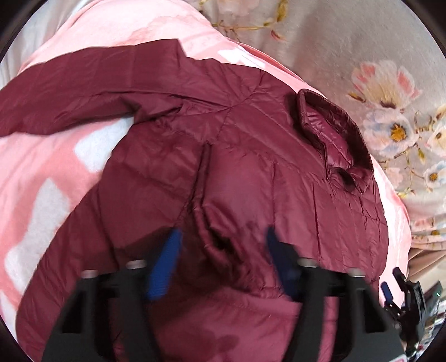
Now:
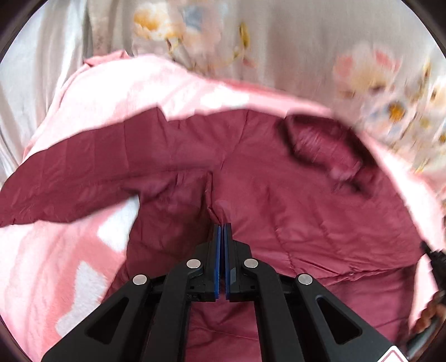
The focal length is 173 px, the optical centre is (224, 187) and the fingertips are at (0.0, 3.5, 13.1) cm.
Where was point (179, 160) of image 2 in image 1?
[187, 92]
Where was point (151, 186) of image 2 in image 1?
[152, 106]
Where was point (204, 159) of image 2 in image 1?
[212, 99]
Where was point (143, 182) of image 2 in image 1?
[145, 99]
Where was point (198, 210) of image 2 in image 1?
[196, 143]
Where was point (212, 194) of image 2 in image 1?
[214, 134]
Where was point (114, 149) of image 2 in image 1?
[120, 67]
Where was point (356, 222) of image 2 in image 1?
[342, 223]
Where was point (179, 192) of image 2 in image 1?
[180, 121]
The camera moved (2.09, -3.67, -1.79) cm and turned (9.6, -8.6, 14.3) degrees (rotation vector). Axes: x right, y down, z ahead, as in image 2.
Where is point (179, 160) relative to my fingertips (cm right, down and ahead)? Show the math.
Same point in image 1: (187, 92)
Lens distortion: too large to triangulate
Depth by eye ~ 21.7 cm
Right of the camera ~ -5.8 cm
Down from the camera ~ -3.5 cm
From the fingertips = (right, down, depth) - fingertips = (-5.8, -3.5, 21.7) - (0.0, 3.5, 13.1) = (-5.8, -7.0, 8.6) cm
Would the fingertips close on that exact spot? no
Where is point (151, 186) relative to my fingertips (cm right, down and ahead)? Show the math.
Same point in image 1: (152, 106)
Lens distortion: too large to triangulate
Depth by eye ~ 18.5 cm
Right of the camera ~ -8.2 cm
Down from the camera ~ -0.1 cm
From the fingertips = (right, down, depth) - fingertips = (-8.2, -0.1, 18.5) - (0.0, 3.5, 13.1) = (-8.2, -3.6, 5.4) cm
Would the fingertips close on that exact spot? no
